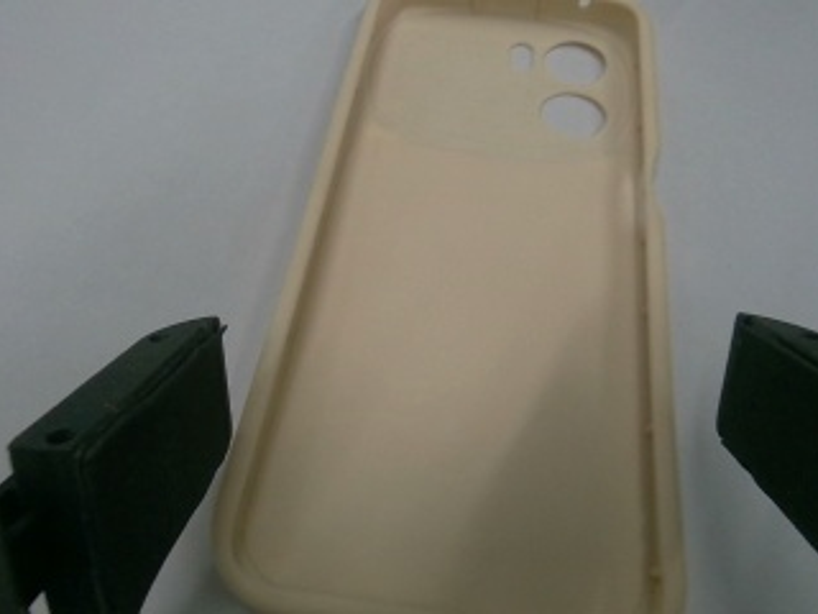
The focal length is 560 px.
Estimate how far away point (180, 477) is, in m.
0.074
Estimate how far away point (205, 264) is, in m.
0.130
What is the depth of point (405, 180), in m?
0.141
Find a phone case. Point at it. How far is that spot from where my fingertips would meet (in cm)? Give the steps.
Where the fingertips would meet: pixel (462, 343), depth ~ 11.4 cm
Phone case: pixel (448, 482), depth ~ 9.5 cm
Ahead = object depth - fingertip depth = 9.5 - 11.4 = -1.9 cm
Right of the fingertips ~ -0.4 cm
Down from the fingertips ~ 2.3 cm
Distance = sqrt(ahead**2 + right**2 + down**2) = sqrt((-1.9)**2 + (-0.4)**2 + 2.3**2) = 3.0 cm
